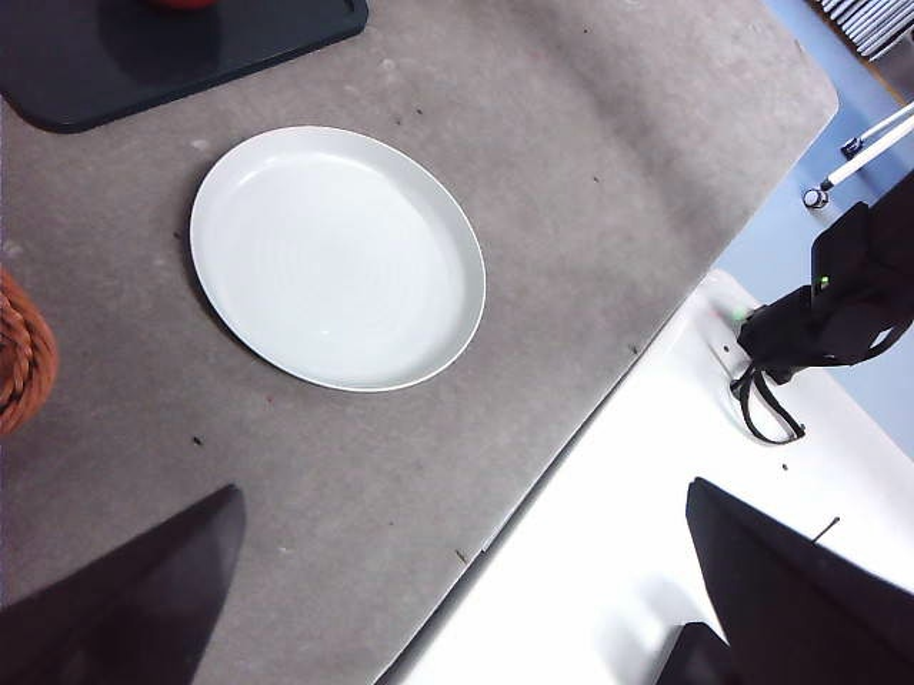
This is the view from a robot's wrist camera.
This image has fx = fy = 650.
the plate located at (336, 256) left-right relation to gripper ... left
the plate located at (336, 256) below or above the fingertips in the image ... above
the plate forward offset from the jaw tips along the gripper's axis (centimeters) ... 30.6
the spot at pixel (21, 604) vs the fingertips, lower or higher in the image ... lower
